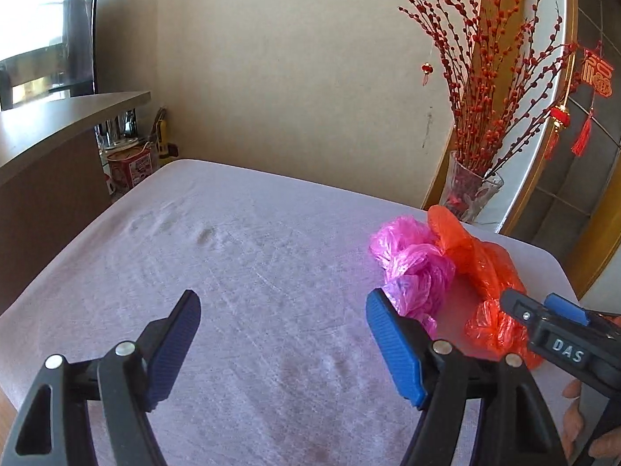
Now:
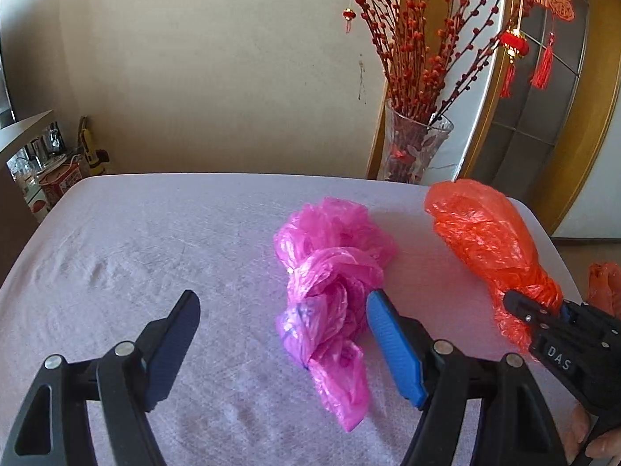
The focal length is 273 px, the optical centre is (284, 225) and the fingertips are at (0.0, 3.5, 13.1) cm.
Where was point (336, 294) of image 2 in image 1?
[423, 277]
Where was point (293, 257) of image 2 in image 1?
[390, 250]
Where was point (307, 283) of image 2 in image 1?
[406, 264]
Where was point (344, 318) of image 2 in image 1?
[427, 296]
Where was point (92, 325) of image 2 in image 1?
[199, 277]
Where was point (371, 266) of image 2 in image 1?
[449, 261]
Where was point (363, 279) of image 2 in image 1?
[443, 269]
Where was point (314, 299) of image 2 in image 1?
[410, 277]
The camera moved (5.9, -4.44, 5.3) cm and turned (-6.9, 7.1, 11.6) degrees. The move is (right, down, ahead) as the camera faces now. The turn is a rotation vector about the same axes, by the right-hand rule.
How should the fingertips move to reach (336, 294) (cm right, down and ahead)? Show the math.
Same point in image 1: (423, 277)
Lens distortion: noticeable, but triangulation still works here
Without the rotation = (423, 277) rotated by (6.9, -7.1, -11.6) degrees = (386, 218)
Parallax in y = 218 - 294 = -76 px
Pixels from centre = 218 - 225 = -7 px
Depth = (focal length × move down - pixels from centre × move ahead) / parallax = (273 × (-4.44) - (-7) × 5.3) / (-76) = (-1212.12 - (-37.1)) / (-76) = -1175.02 / (-76) = 15.5 cm
Right of the camera = (x - centre x) × depth / focal length = (336 - 284) × 15.5 / 273 = 3.0 cm
Down from the camera = (y - centre y) × depth / focal length = (294 - 225) × 15.5 / 273 = 3.9 cm
Offset = (right, down, depth) - fingertips = (3.0, 3.9, 15.5) - (0.0, 3.5, 13.1) = (3.0, 0.4, 2.4) cm
Would the fingertips close on that exact spot? no
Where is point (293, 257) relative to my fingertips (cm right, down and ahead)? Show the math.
Same point in image 1: (390, 250)
Lens distortion: too large to triangulate
Depth by eye ≈ 18.9 cm
Right of the camera = (x - centre x) × depth / focal length = (293 - 284) × 18.9 / 273 = 0.6 cm
Down from the camera = (y - centre y) × depth / focal length = (257 - 225) × 18.9 / 273 = 2.2 cm
Offset = (right, down, depth) - fingertips = (0.6, 2.2, 18.9) - (0.0, 3.5, 13.1) = (0.6, -1.3, 5.8) cm
Would the fingertips close on that exact spot? no
